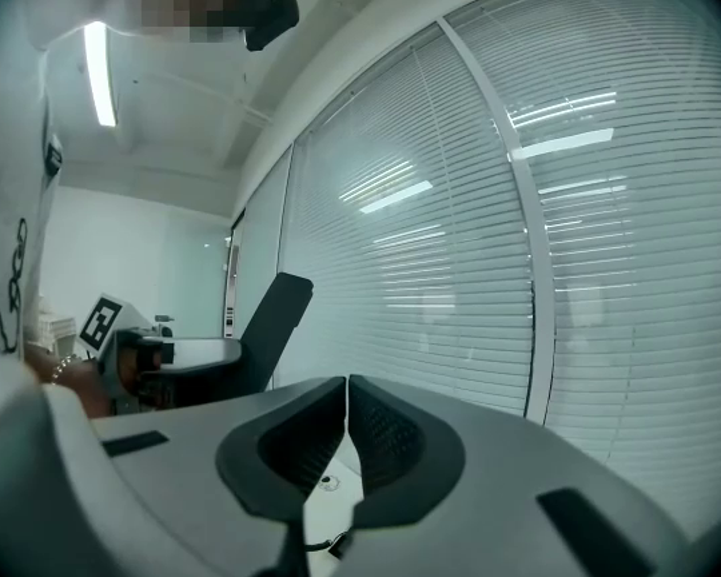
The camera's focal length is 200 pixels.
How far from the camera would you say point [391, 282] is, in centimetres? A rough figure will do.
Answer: Around 55 cm
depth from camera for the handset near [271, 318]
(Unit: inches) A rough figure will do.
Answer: Around 7 in
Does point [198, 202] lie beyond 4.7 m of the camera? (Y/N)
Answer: N
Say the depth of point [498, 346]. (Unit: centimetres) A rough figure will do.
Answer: Around 35 cm
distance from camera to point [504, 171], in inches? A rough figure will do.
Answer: Around 14 in
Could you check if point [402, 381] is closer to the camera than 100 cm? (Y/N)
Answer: Y
